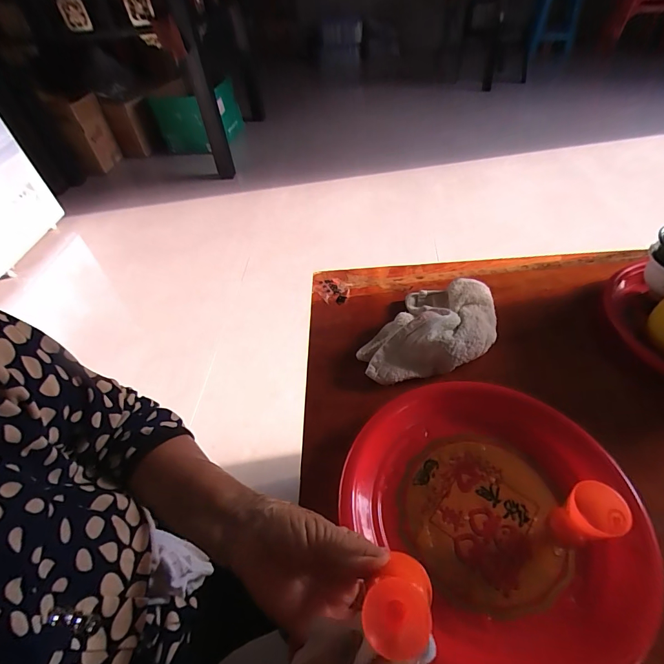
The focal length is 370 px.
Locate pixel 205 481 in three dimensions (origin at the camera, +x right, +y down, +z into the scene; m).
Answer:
(-0.104, 0.123, 0.307)

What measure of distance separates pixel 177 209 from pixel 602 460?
2033 mm

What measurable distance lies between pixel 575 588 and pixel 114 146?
2.765 meters

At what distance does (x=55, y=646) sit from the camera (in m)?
0.208

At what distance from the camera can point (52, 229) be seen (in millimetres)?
1800

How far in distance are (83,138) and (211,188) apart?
32.87 inches

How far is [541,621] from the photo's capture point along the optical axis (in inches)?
11.69

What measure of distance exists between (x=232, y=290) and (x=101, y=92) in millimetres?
1619

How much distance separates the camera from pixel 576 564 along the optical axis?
32.0 cm

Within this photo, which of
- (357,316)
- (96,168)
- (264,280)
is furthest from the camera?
(96,168)

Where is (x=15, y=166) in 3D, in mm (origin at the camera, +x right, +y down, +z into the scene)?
(-1319, -687, 1557)

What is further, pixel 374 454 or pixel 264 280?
pixel 264 280

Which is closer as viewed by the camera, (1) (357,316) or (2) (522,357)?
(2) (522,357)

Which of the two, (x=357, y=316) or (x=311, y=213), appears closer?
(x=357, y=316)

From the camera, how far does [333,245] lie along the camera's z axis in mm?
1542

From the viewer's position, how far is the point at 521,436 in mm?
390

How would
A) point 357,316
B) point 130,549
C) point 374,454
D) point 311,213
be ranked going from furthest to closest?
point 311,213, point 357,316, point 374,454, point 130,549

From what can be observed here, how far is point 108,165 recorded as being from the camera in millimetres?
2262

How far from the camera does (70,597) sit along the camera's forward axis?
232 millimetres

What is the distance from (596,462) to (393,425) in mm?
195

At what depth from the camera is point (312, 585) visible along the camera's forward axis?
0.847 feet

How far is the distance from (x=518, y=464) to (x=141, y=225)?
1.973 metres

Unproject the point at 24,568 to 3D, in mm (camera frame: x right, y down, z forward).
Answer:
(-172, 132, 209)
